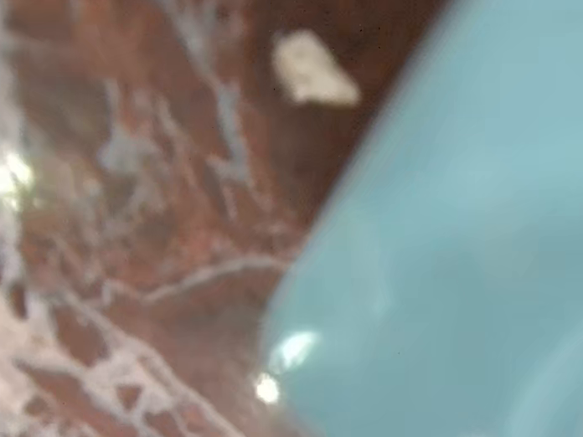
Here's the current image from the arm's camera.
Q1. Is the distance from the camera to the spot at 131,205 greater than the distance to the spot at 14,412?
A1. no

Q2. The spot at 131,205 to the spot at 14,412, how far in centimeters? No need to be exact. Digits only.
A2. 4

Q3. Where along the depth axis is the spot at 75,32, counting from the camera in centimeters? No need to be exact. Digits only.
A3. 6

Q4. Checking: how far is the spot at 85,283 from my camera right now in centimeters? No need to be exact. Digits only.
A4. 8

Q5. What's the camera depth reading for the spot at 54,268 in centimeters? No need to be exact. Digits only.
A5. 8

Q6. Calculate the distance from the spot at 195,372 to the spot at 75,32. (Unit: centimeters) No need to be exact. Digits only.
A6. 4

Q7. The spot at 248,406 — depth in centimeters? No need to be exact. Digits only.
A7. 8

